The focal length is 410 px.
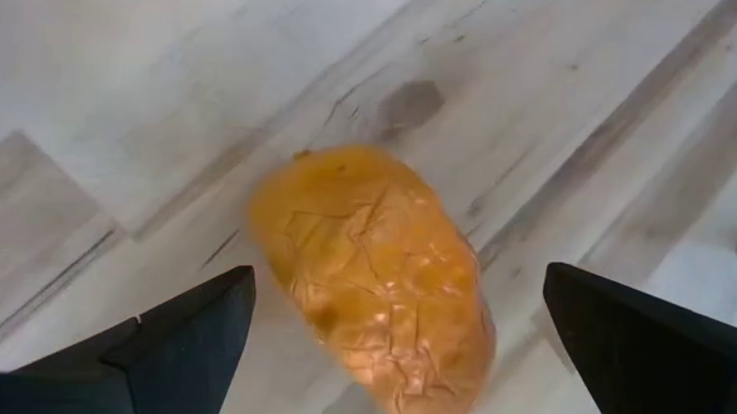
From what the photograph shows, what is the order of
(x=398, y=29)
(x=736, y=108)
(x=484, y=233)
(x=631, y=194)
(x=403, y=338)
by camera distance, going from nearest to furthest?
(x=403, y=338) → (x=398, y=29) → (x=484, y=233) → (x=631, y=194) → (x=736, y=108)

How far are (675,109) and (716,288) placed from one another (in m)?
0.113

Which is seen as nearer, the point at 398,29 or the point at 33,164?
the point at 33,164

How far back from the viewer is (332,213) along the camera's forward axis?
0.329ft

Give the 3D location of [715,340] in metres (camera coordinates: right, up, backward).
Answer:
(0.055, -0.021, -0.064)

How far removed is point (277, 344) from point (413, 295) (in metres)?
0.063

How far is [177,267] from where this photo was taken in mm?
130

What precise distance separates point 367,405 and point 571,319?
0.095 m

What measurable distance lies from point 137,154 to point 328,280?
2.90 inches

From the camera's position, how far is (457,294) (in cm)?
11.1

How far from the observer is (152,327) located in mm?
69

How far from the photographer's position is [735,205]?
0.240 metres

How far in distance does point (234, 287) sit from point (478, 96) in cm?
12.4

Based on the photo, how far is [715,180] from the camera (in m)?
0.231

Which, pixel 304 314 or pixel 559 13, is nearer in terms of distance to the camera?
pixel 304 314

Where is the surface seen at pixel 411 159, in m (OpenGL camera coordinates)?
(0.017, 0.018, -0.157)

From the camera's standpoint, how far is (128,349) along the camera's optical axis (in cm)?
6.2

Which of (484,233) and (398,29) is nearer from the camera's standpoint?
(398,29)

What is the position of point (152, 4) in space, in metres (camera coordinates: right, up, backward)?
(-0.065, 0.061, -0.122)

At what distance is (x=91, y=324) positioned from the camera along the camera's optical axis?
4.81 inches

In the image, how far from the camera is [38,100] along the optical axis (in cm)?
11.4

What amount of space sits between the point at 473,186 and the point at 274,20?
0.098 metres

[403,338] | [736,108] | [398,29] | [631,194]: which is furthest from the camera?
[736,108]
